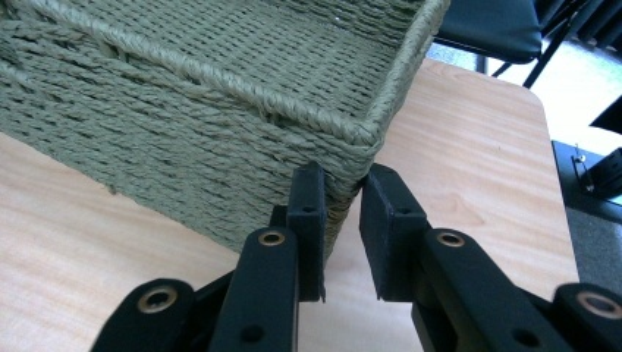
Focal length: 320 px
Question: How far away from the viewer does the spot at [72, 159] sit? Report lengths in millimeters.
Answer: I'd say 190 millimeters.

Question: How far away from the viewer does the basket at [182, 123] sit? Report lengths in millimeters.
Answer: I'd say 118 millimeters.

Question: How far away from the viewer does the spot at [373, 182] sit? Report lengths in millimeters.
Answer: I'd say 92 millimeters.

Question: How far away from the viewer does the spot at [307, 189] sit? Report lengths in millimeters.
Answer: I'd say 83 millimeters.

